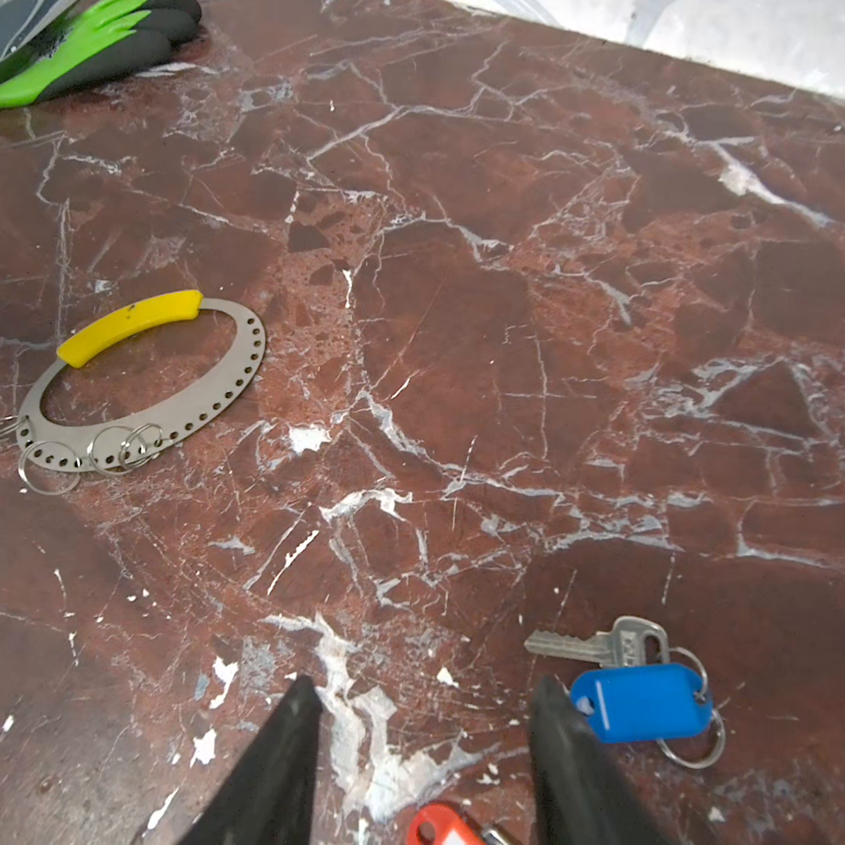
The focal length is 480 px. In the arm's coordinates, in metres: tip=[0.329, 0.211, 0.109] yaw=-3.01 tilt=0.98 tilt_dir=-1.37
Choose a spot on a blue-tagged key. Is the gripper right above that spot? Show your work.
Blue-tagged key: at (635, 702)
Where the gripper would land: (437, 703)
Gap right in the picture ~ 0.072 m
Gap up in the picture ~ 0.000 m
Picture right, in the arm's axes = (cos(yaw), sin(yaw)) = (cos(-3.01), sin(-3.01)) = (-0.991, -0.131)
Picture up, in the arm's axes = (-sin(yaw), cos(yaw)) = (0.131, -0.991)
Move = gap right * picture right + gap up * picture up = 0.072 * (-0.991, -0.131) + 0.000 * (0.131, -0.991) = (-0.071, -0.009) m
Target = tip + move = (0.329, 0.211) + (-0.071, -0.009) = (0.258, 0.202) m
Distance to move = sqrt((-0.071)**2 + (-0.009)**2) = 0.072 m
Lined up (within 0.02 m)? 0.072 >= 0.02, so no
